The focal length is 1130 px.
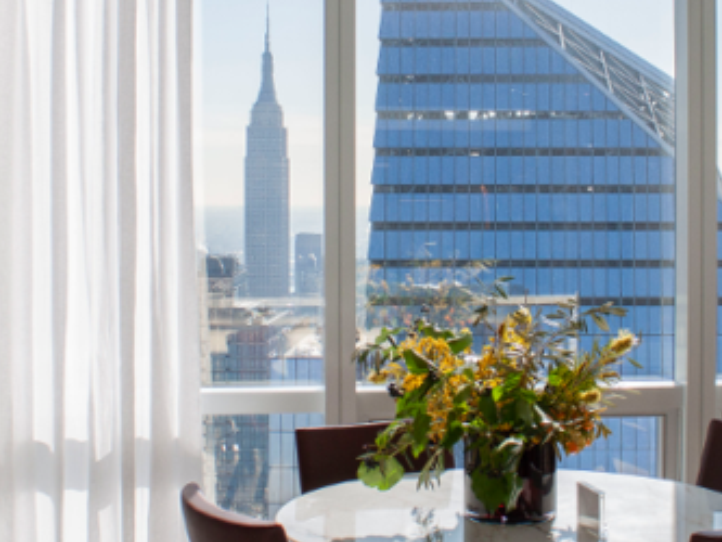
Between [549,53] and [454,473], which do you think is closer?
[454,473]

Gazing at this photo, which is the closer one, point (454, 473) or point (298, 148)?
point (454, 473)

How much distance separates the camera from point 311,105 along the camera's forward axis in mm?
4194

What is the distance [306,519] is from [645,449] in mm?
1845

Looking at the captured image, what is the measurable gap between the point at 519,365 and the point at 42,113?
2124 millimetres

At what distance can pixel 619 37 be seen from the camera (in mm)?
4246

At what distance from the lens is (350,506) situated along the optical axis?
3.06m

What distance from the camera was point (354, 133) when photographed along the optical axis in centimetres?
419

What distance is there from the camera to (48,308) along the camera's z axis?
403 centimetres

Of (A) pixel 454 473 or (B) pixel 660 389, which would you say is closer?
(A) pixel 454 473

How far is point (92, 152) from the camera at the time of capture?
13.1 feet

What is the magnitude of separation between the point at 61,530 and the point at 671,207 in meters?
2.54

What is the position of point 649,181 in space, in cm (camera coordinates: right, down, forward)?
(110, -35, 429)

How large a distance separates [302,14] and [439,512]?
6.69 ft

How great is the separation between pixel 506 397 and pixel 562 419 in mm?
159

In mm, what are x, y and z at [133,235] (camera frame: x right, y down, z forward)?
(-793, -127, 3962)

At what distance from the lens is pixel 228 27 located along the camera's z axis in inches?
165

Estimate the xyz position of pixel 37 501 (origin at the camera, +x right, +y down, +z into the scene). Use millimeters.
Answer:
(-1146, 817, 4086)

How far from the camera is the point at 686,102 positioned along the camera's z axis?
4219 millimetres

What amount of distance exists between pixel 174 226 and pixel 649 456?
198cm

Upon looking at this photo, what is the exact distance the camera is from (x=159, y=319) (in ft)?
13.1
